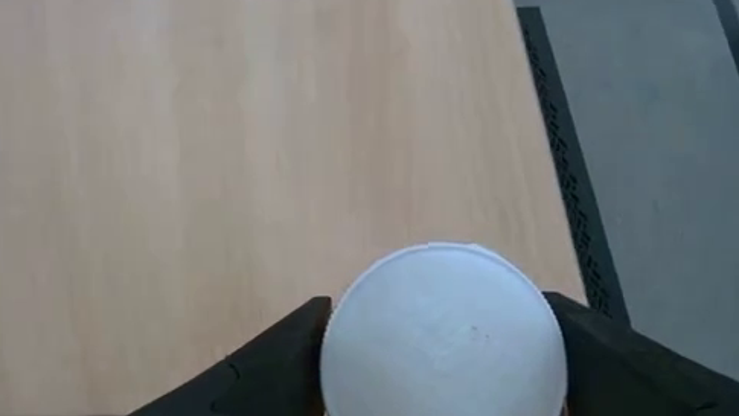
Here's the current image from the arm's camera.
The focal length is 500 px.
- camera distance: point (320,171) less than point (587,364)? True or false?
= false
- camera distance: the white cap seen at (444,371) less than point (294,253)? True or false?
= true
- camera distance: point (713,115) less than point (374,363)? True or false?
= false
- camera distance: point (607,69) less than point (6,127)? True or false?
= false
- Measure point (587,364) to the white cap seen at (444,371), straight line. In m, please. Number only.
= 0.024
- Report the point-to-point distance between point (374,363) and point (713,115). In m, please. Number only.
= 1.603
